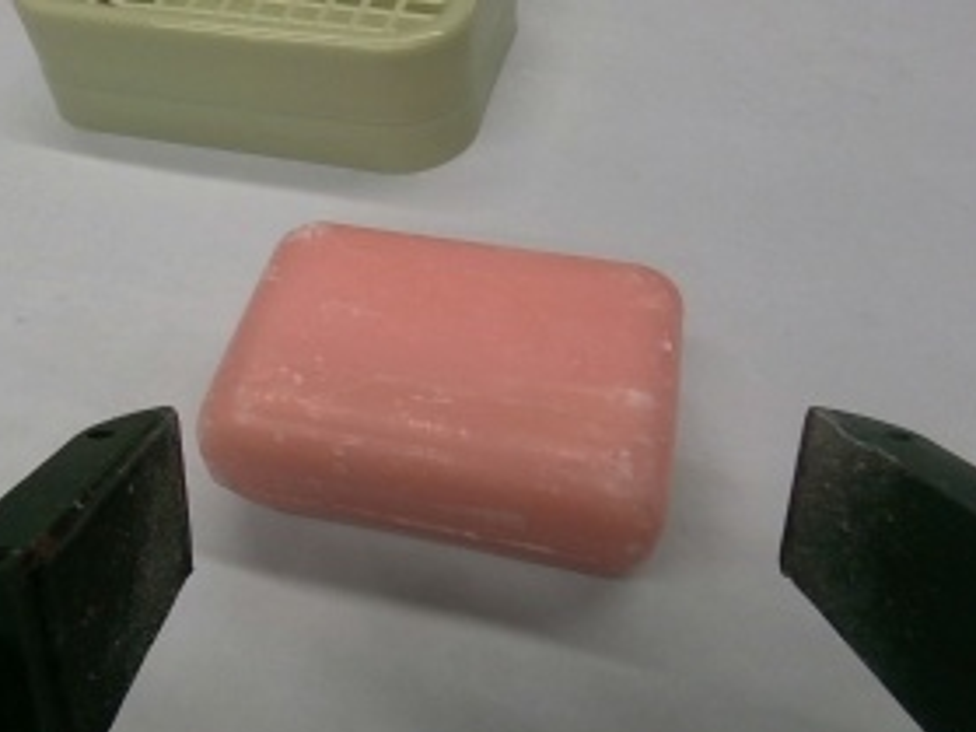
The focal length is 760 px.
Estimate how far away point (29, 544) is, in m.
0.066
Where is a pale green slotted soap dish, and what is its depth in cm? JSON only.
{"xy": [344, 82], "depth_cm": 17.5}
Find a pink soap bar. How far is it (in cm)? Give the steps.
Pixel: (442, 397)
Endpoints: (234, 343), (673, 431)
Size in pixels = √((673 - 234)² + (431 - 343)²) = 448 px
Actual size ≈ 7.2 cm
Depth = focal length · actual size / size in pixels = 760 · 7.2 / 448 = 12.2 cm
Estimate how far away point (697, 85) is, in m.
0.205
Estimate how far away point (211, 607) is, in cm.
13.3
